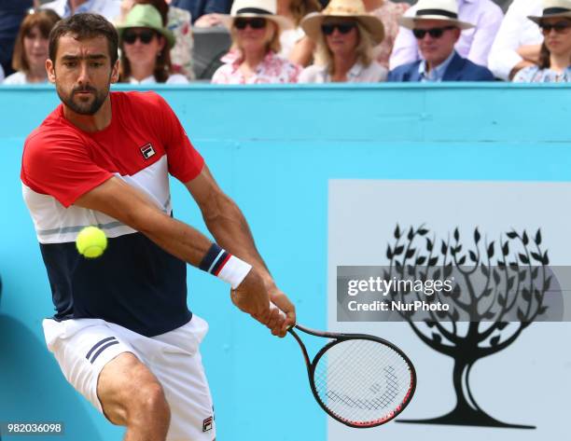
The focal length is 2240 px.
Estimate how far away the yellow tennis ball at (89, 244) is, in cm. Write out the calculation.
Endpoints: (75, 242), (107, 242)
Actual span ≈ 12.3 cm
Apparent span = 107 − 75 = 32 px
Depth = focal length × actual span ÷ apparent span = 2240 × 12.3 ÷ 32 = 861.0 cm
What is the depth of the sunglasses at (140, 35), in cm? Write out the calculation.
Endpoints: (121, 35), (155, 35)
Actual span ≈ 20.7 cm
Apparent span = 155 − 121 = 34 px
Depth = focal length × actual span ÷ apparent span = 2240 × 20.7 ÷ 34 = 1363.8 cm
